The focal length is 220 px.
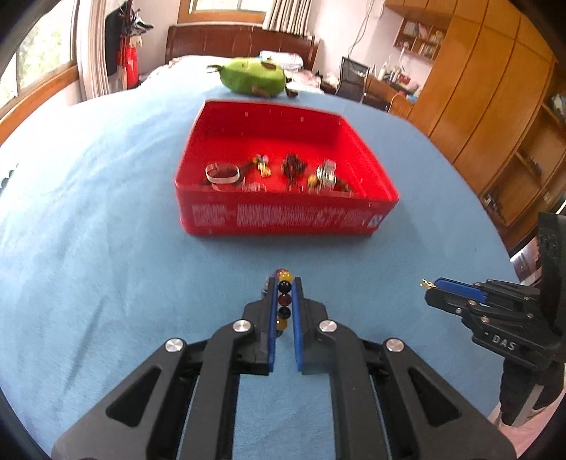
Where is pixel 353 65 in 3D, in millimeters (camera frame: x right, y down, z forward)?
(710, -1698, 1641)

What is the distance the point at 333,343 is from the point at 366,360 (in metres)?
0.014

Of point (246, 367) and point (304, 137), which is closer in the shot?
point (246, 367)

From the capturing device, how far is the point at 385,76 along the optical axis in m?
2.113

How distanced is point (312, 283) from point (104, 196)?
11.76 inches

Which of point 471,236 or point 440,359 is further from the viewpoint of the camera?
point 471,236

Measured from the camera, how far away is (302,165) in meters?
0.319

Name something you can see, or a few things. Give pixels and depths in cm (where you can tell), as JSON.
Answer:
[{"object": "bed", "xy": [88, 212]}, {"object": "multicoloured bead bracelet", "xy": [283, 301]}, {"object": "green avocado plush toy", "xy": [253, 76], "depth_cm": 44.8}, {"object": "red open box", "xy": [283, 219], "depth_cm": 22.9}]

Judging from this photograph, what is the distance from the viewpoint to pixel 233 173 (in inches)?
11.21

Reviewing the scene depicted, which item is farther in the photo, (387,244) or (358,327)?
(387,244)

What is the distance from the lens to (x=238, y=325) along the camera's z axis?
0.074 m

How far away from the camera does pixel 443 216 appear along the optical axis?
1.210ft

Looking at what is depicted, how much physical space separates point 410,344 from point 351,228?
0.164m

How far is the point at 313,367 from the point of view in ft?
0.207

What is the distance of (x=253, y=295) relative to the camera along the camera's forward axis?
202 millimetres

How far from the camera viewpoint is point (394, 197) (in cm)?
24.1

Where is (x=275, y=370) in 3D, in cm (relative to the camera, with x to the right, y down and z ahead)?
(-0.7, 12.1, 16.5)

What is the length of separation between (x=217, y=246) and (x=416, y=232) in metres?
0.305
